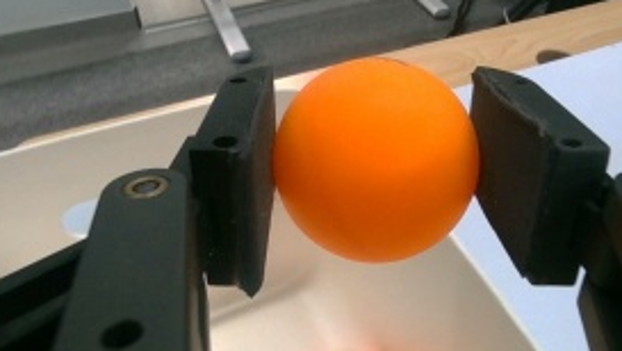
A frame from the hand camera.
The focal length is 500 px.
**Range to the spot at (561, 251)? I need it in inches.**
3.4 in.

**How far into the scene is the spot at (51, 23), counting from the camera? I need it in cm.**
163.0 cm.

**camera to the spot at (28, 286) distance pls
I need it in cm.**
7.5 cm.

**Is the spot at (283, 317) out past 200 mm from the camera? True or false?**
True.

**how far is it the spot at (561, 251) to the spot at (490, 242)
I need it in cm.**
27.0 cm.

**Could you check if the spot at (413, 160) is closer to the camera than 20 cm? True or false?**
True.

